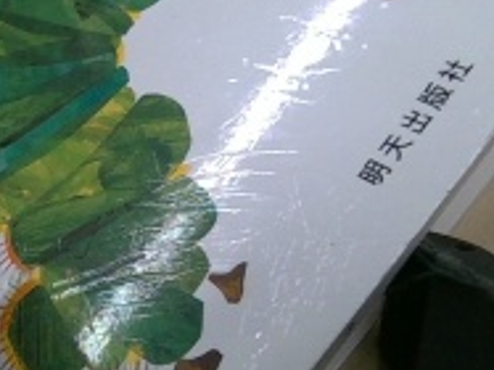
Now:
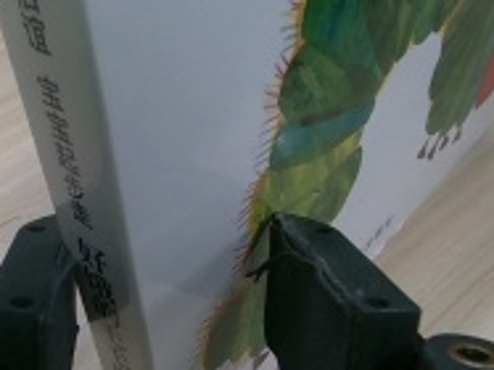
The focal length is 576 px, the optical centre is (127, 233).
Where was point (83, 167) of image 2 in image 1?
moved
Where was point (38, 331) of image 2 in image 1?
on the gripper
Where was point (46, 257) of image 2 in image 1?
on the gripper
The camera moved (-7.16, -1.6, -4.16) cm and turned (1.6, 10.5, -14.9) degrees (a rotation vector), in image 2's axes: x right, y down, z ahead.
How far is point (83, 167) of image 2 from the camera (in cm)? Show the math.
In image 1: it moved, so can't triangulate
Depth ≈ 6.9 cm
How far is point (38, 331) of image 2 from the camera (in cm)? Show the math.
In image 1: it moves with the camera, so can't triangulate
Depth ≈ 7.3 cm
